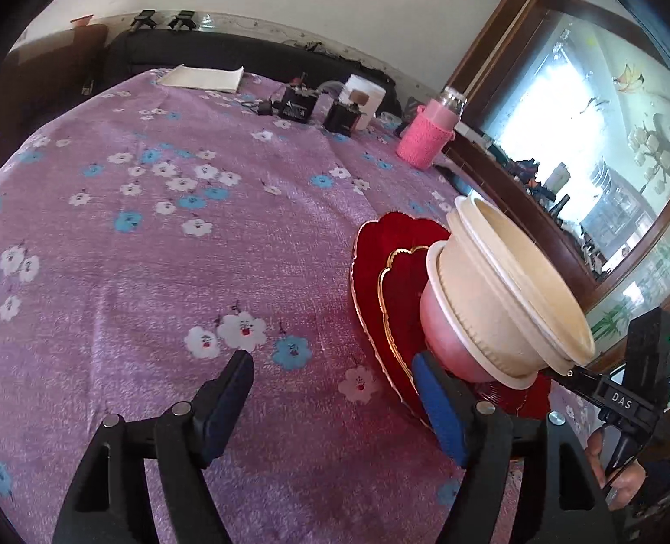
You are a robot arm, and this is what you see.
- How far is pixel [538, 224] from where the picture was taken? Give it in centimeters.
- 85.7cm
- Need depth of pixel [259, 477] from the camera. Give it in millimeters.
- 88mm
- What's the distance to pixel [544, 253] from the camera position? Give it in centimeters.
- 84.3cm
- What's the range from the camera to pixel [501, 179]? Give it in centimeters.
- 101.2cm
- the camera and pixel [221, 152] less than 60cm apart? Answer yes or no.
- yes
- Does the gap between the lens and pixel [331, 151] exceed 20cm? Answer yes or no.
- yes
